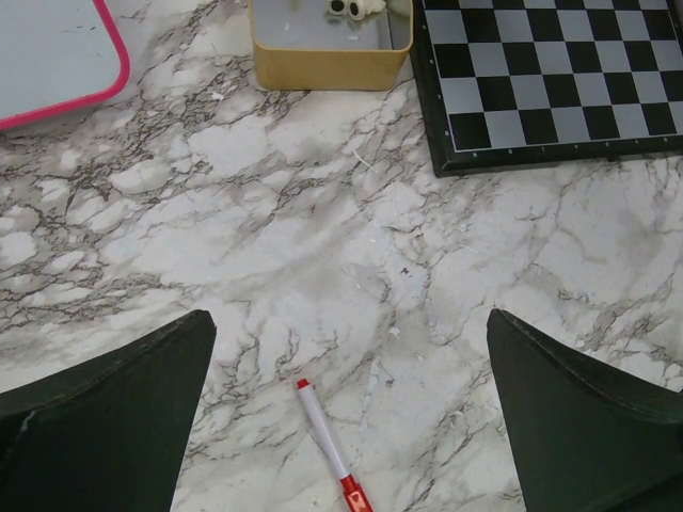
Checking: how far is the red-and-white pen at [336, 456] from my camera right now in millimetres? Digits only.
312

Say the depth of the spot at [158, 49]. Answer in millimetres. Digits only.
358

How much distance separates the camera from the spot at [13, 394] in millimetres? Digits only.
86

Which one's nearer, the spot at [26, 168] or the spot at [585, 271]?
spot at [26, 168]

